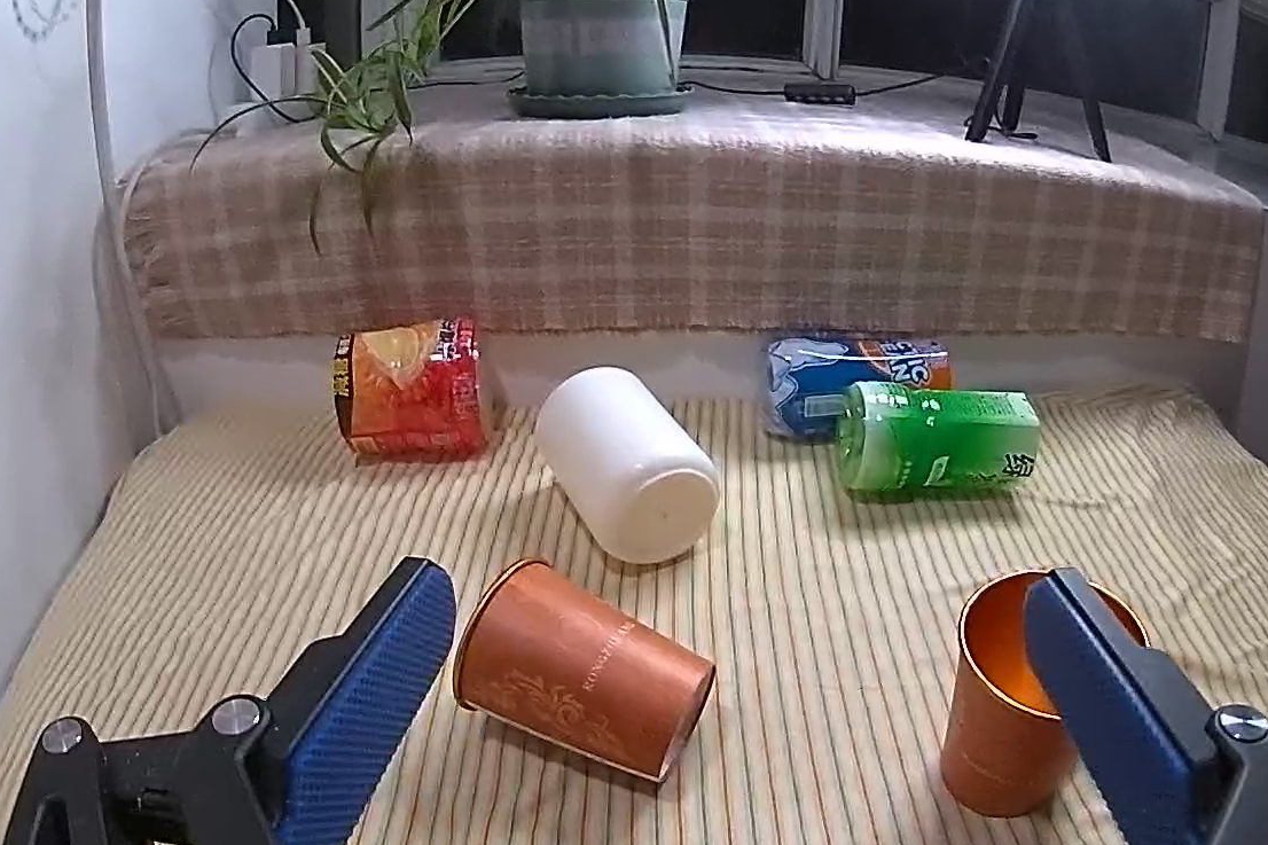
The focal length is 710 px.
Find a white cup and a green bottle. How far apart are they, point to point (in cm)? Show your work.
White cup: pixel (636, 477), depth ≈ 33.1 cm
Green bottle: pixel (898, 436), depth ≈ 39.7 cm
Gap across the image ≈ 14.1 cm
Depth gap = 39.7 − 33.1 = 6.6 cm
Total distance = √(gap across the image² + depth gap²) = √(14.1² + 6.6²) = 15.6 cm
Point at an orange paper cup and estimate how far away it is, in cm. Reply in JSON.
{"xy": [1006, 757], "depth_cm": 20.7}
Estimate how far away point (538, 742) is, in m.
0.260
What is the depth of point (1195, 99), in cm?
122.6
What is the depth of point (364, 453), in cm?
41.2
